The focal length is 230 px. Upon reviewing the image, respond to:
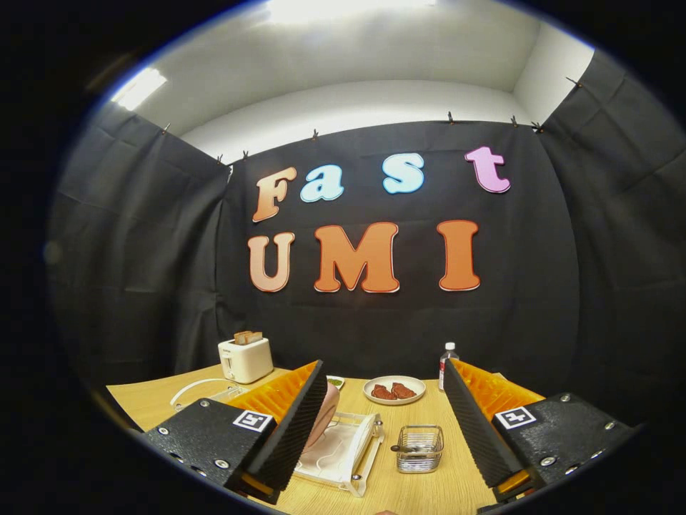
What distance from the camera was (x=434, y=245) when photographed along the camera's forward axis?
2.681 ft

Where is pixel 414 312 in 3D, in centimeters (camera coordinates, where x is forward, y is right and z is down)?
(79.5, 25.5, 23.0)

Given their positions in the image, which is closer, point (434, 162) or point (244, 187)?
point (434, 162)

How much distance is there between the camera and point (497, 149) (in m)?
0.788

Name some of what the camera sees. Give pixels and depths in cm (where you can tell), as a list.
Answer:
- small bottle (448,353): 56.7 cm
- small wire basket (419,449)
- wooden table (419,486)
- white toaster (244,359): 65.6 cm
- clear dish rack (348,450)
- pink plate (325,418)

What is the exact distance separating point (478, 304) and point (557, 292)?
336mm

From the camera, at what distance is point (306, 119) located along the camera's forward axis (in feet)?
4.231

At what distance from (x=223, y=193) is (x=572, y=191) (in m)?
1.855

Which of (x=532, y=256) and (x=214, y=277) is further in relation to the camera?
(x=214, y=277)

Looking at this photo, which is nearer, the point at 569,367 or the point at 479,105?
the point at 569,367

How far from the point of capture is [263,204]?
1195mm

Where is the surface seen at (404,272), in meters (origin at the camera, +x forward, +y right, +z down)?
(0.839, 0.223, 0.065)

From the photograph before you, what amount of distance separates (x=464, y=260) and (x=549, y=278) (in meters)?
0.359

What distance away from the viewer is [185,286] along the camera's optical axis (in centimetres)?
100.2

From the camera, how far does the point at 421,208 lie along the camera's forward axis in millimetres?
866

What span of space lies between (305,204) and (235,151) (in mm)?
979

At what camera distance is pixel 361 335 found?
2.789ft

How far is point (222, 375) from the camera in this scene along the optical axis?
2.310 feet
